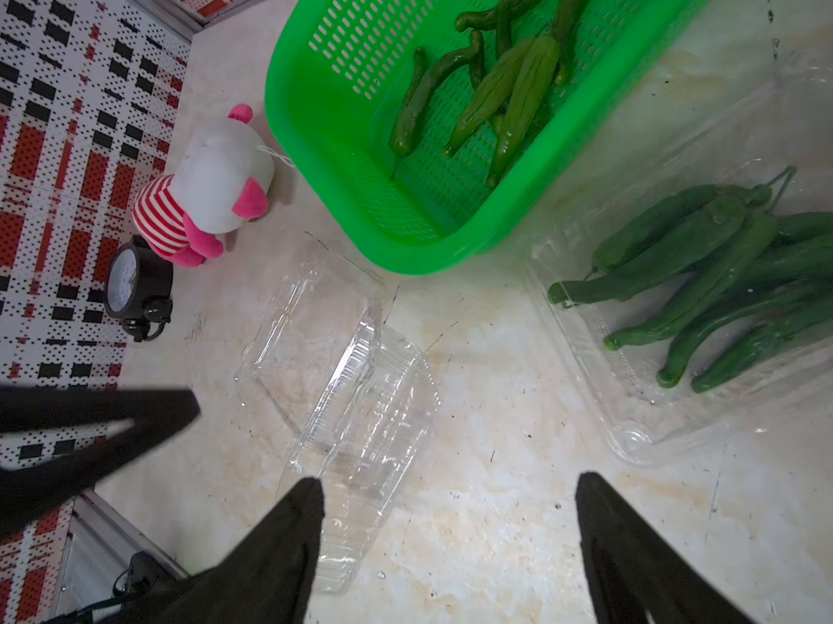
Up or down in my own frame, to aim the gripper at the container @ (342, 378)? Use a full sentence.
To aim directly at the container @ (342, 378), the end effector must shift, in its own frame, down.

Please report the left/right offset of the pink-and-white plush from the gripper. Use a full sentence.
To line the gripper up with the pink-and-white plush, it needs to move 10.9 inches to the left.

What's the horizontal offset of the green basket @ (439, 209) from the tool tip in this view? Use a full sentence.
With respect to the gripper tips, the lateral displacement of the green basket is 0.2 inches to the left.

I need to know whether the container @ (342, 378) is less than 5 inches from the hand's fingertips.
No.

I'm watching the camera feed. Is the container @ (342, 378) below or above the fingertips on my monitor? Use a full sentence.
The container @ (342, 378) appears above the fingertips in the picture.

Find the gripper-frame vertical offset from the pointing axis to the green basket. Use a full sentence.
In the end effector frame, the vertical misalignment between the approach axis and the green basket is 0.8 inches up.

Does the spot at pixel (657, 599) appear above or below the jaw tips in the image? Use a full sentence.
The spot at pixel (657, 599) appears below the jaw tips in the image.

